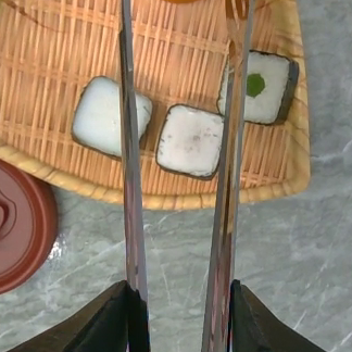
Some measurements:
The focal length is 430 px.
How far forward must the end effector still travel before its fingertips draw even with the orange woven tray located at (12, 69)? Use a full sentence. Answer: Looking down the gripper's axis, the fingertips are behind the orange woven tray located at (12, 69) by 16.3cm.
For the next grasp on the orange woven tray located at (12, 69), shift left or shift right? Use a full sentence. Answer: Compared with the jaws, the orange woven tray located at (12, 69) is off to the left.
